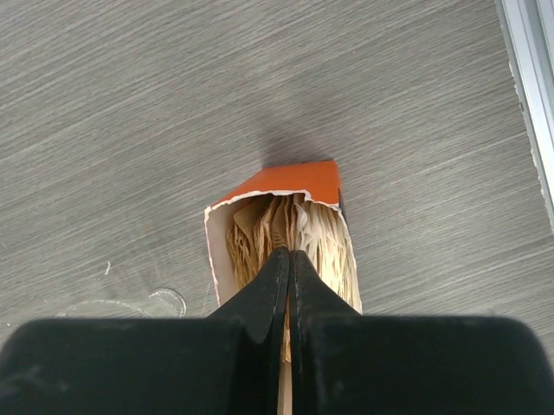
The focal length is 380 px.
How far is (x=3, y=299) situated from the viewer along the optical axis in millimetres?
318

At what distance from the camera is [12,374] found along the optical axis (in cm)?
3.2

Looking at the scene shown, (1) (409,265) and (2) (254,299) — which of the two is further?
(1) (409,265)

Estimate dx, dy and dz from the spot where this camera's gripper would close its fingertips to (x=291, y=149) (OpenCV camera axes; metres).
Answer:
(0.006, -0.061, 0.118)

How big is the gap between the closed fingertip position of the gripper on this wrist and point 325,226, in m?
0.024

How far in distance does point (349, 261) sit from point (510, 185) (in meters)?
0.169

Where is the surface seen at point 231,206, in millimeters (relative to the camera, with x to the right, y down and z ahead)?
(-19, -1, 159)

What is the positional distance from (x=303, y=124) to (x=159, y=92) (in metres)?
0.104

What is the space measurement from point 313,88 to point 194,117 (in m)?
0.086

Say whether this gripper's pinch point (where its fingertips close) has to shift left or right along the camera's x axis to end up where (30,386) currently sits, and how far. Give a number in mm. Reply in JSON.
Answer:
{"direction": "left", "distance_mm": 25}

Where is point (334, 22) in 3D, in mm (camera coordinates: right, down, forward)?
(38, -123, 246)

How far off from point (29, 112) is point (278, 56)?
0.610 feet

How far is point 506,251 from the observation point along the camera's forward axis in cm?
26.8

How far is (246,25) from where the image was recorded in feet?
0.828

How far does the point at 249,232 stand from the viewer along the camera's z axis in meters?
0.166

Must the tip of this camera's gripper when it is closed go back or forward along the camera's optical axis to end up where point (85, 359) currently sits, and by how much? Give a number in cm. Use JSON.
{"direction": "back", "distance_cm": 11.7}

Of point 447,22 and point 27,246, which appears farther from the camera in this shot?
point 27,246

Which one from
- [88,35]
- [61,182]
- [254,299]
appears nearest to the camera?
[254,299]

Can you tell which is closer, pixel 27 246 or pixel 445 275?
pixel 445 275

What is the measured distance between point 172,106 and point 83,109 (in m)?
0.066

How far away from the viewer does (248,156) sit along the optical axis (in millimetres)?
272

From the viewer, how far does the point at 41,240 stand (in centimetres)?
30.3

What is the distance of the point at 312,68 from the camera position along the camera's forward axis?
0.834 feet

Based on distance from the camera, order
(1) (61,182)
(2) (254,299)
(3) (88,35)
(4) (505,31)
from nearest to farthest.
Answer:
(2) (254,299) → (4) (505,31) → (3) (88,35) → (1) (61,182)

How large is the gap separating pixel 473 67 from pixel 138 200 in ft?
0.836

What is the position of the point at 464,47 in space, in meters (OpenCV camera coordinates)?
(0.124, -0.106, 0.241)

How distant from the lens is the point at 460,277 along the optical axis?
0.276 metres
